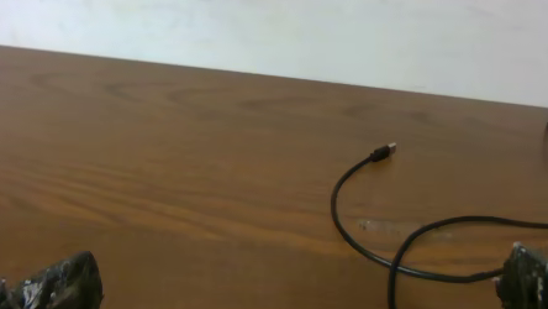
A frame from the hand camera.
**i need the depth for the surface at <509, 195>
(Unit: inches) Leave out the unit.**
15.4

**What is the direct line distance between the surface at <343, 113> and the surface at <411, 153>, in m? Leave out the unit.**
0.114

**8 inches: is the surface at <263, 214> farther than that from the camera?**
Yes.

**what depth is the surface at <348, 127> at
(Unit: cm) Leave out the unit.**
49.6

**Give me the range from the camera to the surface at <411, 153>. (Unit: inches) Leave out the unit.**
17.8

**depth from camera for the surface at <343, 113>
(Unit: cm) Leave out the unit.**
52.8

